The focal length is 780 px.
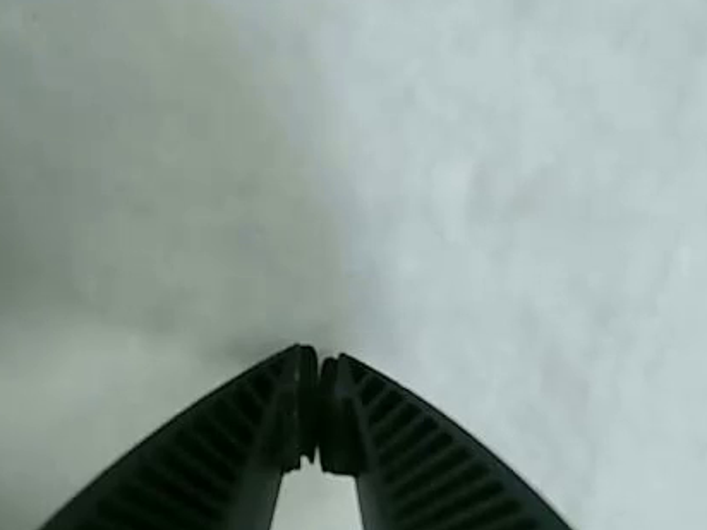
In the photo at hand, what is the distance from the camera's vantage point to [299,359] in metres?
0.125

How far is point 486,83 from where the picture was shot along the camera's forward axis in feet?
0.384

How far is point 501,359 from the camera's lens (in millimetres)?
138

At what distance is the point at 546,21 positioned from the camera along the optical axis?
0.113 metres

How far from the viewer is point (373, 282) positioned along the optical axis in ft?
0.429

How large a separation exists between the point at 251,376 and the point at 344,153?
38mm

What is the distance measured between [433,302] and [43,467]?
8.0cm

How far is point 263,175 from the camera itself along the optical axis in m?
0.123

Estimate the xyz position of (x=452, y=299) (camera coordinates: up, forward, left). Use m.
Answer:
(-0.006, 0.132, -0.017)

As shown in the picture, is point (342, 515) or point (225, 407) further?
point (342, 515)

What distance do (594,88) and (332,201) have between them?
43mm

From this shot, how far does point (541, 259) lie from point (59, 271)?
0.264ft

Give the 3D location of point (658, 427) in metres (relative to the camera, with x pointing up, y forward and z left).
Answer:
(-0.030, 0.147, -0.057)

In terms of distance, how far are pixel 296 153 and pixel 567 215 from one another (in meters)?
0.045

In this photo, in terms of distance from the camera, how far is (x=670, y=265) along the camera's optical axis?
0.131 metres

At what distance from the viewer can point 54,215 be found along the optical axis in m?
0.126

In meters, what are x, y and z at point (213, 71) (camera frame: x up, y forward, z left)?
(0.029, 0.117, 0.021)

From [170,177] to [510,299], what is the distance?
0.196 feet

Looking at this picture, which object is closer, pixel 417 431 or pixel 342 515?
pixel 417 431

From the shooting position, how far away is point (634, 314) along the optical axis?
13.6 cm
